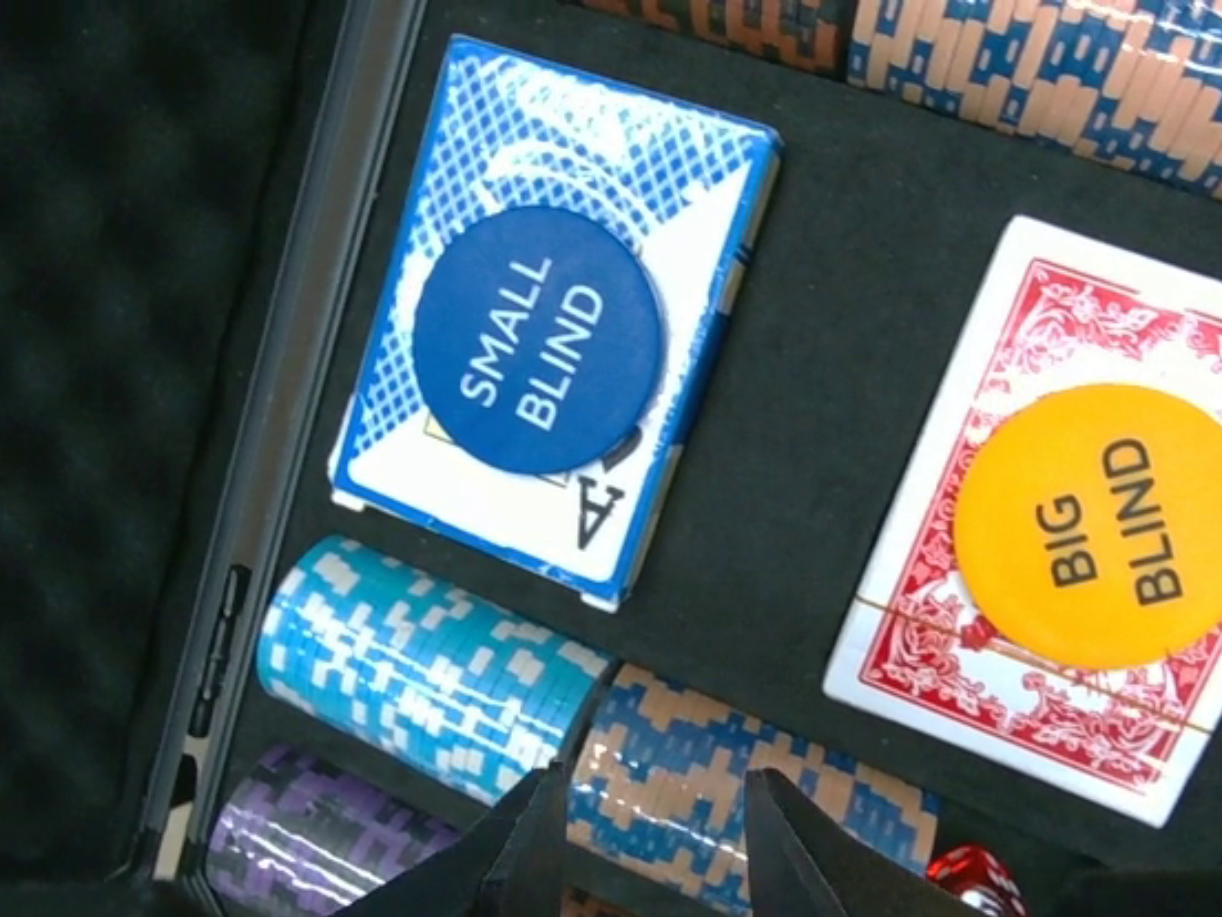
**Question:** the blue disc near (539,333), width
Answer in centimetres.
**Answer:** 5

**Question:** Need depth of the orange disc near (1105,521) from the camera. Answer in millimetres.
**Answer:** 168

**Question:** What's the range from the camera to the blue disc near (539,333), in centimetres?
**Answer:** 18

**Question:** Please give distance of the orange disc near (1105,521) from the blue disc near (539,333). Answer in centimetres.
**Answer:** 11

